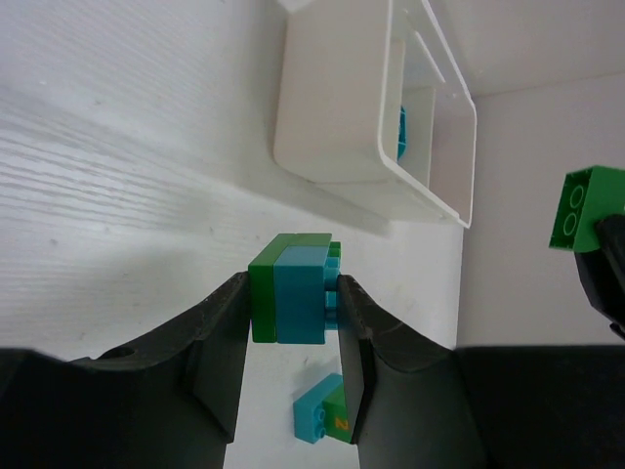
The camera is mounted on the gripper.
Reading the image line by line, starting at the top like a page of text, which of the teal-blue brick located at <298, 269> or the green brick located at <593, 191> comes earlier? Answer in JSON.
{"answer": "the green brick"}
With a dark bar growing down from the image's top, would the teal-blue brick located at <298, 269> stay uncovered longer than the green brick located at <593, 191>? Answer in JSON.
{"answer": "yes"}
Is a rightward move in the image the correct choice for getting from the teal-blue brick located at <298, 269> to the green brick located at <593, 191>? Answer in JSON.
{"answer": "yes"}
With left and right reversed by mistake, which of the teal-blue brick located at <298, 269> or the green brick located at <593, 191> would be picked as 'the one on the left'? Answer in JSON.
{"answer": "the green brick"}
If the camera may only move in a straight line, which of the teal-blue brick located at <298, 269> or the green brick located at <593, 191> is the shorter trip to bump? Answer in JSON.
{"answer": "the teal-blue brick"}
